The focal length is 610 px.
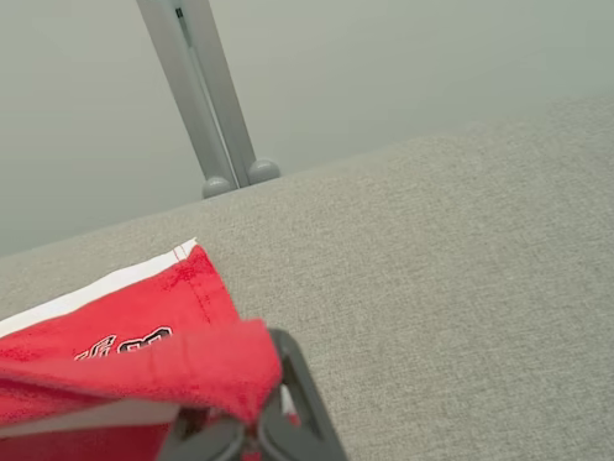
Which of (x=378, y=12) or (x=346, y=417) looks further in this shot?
(x=378, y=12)

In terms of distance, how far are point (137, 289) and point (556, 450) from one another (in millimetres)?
235

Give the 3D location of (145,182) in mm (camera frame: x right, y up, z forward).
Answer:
(-201, 60, 746)

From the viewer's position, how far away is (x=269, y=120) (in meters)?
0.737

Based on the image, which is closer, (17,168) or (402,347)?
(402,347)

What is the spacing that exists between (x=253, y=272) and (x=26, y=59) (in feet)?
1.530

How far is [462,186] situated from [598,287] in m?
0.119

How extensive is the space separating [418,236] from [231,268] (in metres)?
0.109

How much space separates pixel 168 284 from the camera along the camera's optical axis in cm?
35.1

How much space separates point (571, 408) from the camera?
0.792ft

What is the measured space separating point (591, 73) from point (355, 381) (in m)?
0.624

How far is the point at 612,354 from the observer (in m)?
0.259

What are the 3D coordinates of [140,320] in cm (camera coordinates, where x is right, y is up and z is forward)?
(-9.2, -4.9, 32.5)

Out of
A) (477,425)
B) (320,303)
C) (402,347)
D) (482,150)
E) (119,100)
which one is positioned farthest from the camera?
(119,100)

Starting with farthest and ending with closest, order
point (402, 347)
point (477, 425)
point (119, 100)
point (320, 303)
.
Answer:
point (119, 100)
point (320, 303)
point (402, 347)
point (477, 425)

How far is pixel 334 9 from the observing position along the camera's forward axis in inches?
27.16

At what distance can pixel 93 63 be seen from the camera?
675 millimetres

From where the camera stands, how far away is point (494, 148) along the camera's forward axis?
0.427 metres

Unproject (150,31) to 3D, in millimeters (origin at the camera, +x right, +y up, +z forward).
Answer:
(-171, 215, 669)

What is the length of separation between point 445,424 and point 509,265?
0.341ft

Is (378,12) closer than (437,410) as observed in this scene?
No

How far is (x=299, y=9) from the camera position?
685mm

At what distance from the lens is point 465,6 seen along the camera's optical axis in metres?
0.706
